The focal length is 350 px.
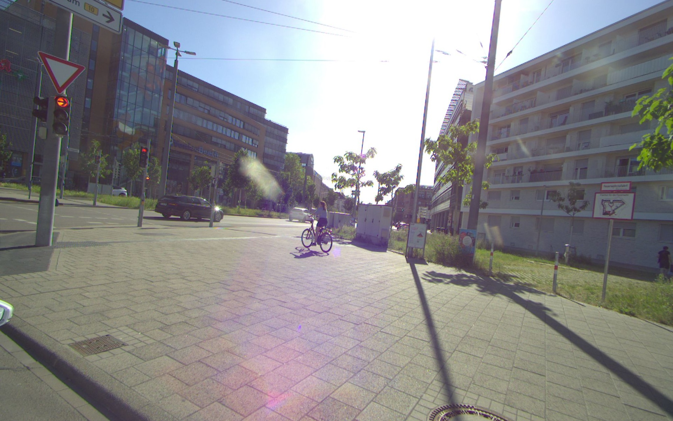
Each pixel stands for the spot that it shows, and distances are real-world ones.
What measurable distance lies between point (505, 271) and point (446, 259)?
211cm

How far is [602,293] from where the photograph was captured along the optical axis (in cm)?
913

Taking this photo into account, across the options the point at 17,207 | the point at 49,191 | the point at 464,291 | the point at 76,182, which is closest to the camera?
the point at 464,291

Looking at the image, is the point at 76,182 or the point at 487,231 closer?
the point at 487,231

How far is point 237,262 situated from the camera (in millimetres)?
7964

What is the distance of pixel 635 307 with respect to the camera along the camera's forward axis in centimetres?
759

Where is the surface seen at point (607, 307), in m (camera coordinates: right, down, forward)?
(5.65, 1.77, 7.25)

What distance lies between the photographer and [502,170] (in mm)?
44249

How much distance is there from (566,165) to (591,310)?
3453 centimetres

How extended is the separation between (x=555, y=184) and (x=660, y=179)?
891cm

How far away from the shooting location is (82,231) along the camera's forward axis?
36.5 ft

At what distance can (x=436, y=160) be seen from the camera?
15005 mm

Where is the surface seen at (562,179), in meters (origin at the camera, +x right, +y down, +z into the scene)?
(22.74, -3.95, 35.12)

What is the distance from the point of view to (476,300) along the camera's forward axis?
6595mm

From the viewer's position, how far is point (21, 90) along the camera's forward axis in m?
47.5

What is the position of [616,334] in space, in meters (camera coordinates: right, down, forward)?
(4.24, 1.67, 5.27)

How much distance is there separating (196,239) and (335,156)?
1373cm

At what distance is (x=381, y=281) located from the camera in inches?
294

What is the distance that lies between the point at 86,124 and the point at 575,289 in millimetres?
72402

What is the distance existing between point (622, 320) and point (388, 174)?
88.0ft

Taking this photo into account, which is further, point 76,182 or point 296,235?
point 76,182

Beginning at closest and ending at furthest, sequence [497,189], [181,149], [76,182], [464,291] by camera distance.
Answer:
1. [464,291]
2. [497,189]
3. [76,182]
4. [181,149]
